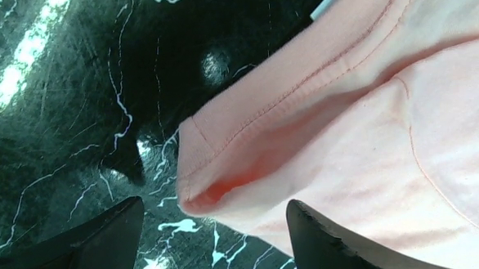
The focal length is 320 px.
* **end effector tip to the salmon-orange t-shirt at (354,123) distance:** 0.08 meters
